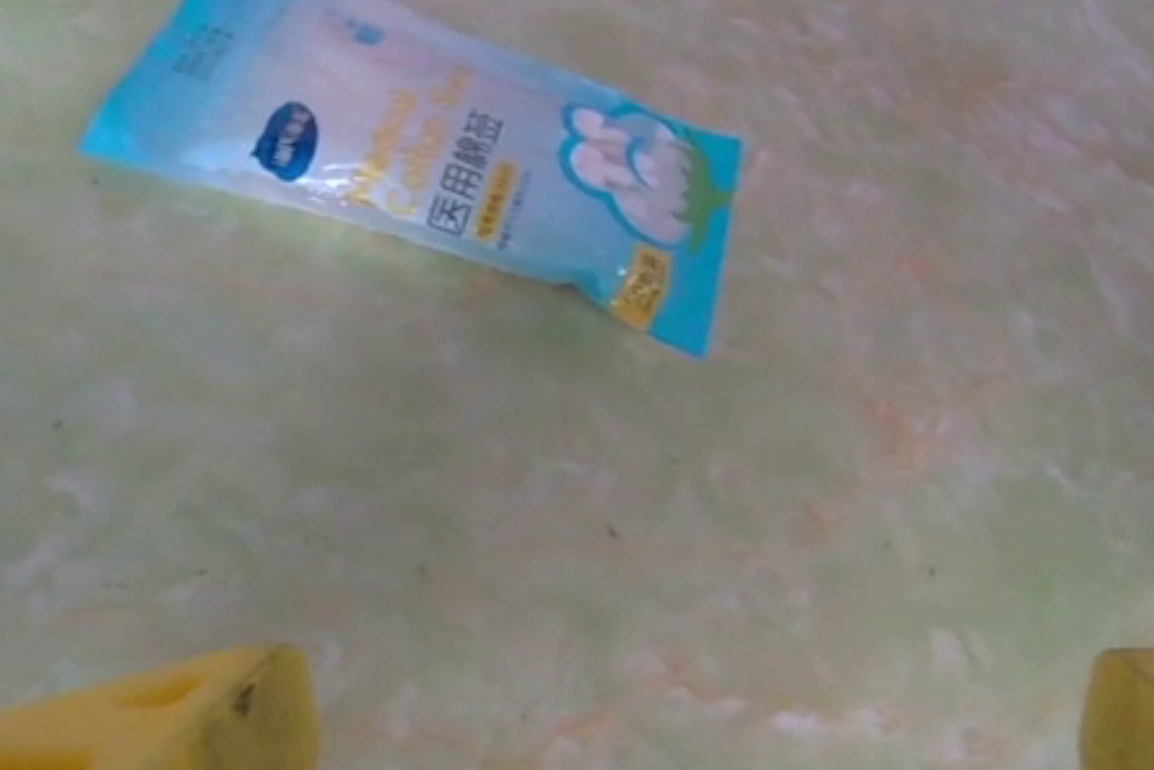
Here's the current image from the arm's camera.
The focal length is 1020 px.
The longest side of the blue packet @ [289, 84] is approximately 17.4cm.
